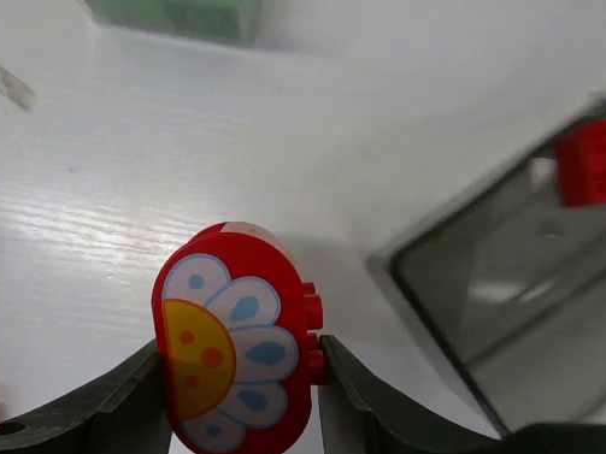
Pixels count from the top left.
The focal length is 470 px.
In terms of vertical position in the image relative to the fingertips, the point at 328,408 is further down.
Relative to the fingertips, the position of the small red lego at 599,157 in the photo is higher.
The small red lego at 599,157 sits 0.16 m from the gripper's fingertips.
